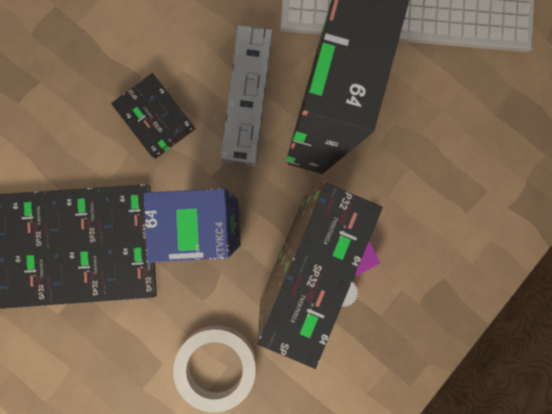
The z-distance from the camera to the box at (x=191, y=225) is 15.8 inches.
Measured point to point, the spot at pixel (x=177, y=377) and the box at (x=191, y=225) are 11.1 inches apart.
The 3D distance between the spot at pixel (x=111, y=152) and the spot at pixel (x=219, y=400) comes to 14.6 inches.
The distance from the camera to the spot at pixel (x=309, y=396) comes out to 24.0 inches.
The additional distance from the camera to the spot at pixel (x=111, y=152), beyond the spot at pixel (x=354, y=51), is 11.4 inches.
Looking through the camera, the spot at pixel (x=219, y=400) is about 22.9 inches away.
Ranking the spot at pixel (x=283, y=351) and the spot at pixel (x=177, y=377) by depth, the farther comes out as the spot at pixel (x=177, y=377).
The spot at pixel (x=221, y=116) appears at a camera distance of 24.4 inches.
